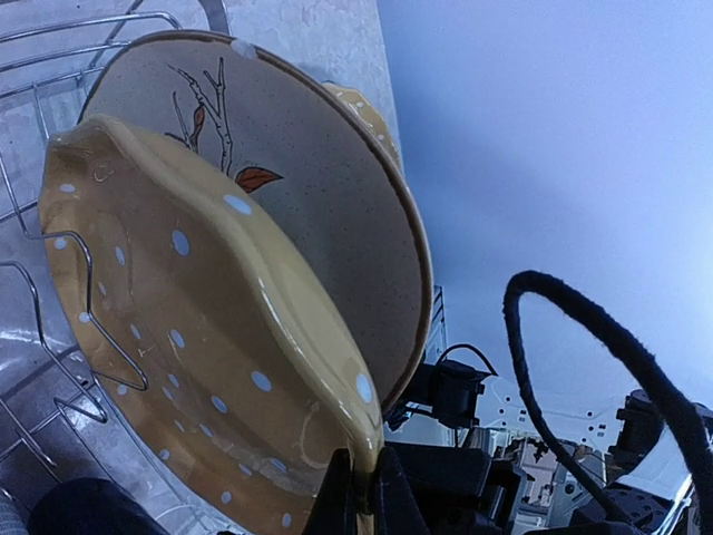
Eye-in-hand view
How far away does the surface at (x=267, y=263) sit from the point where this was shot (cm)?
around 7.4 centimetres
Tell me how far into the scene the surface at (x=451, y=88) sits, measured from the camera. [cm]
around 55.5 centimetres
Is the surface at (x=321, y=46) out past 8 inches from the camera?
yes
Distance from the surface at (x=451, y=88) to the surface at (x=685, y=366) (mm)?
around 648 millimetres
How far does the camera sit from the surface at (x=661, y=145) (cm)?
around 42.9 centimetres
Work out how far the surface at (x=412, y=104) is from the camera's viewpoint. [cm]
around 59.7 centimetres
